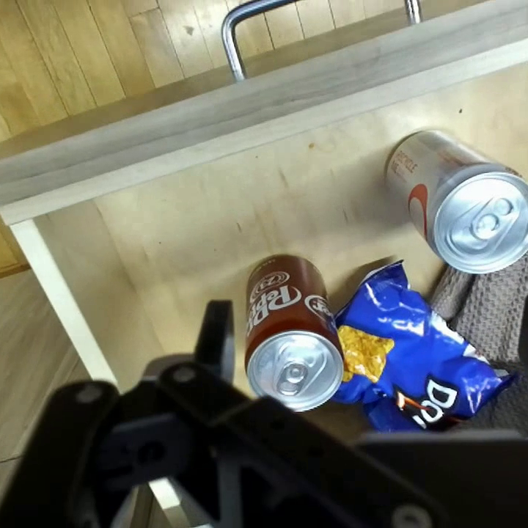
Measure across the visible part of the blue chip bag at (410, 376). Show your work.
Physical span ≈ 11.1 cm
Endpoints: (344, 307), (455, 422)
Span in the image = sqrt((455 - 344)^2 + (422 - 307)^2) = 160 px
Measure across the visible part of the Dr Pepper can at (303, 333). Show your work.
Physical span ≈ 5.1 cm
Endpoints: (246, 333), (336, 333)
Span in the image = 336 - 246 = 90 px
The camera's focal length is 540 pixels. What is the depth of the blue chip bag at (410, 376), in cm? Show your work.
Distance from the camera = focal length * physical span / span in the image = 540 * 11.1 / 160 = 37.5 cm
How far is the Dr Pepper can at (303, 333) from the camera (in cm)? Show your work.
Distance from the camera = focal length * physical span / span in the image = 540 * 5.1 / 90 = 30.6 cm
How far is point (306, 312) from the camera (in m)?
0.30
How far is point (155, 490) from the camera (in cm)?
35.9
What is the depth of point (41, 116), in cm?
102.3
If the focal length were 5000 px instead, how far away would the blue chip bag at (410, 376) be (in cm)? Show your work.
Distance from the camera = focal length * physical span / span in the image = 5000 * 11.1 / 160 = 346.9 cm
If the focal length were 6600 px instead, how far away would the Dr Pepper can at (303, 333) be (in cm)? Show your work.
Distance from the camera = focal length * physical span / span in the image = 6600 * 5.1 / 90 = 374.0 cm
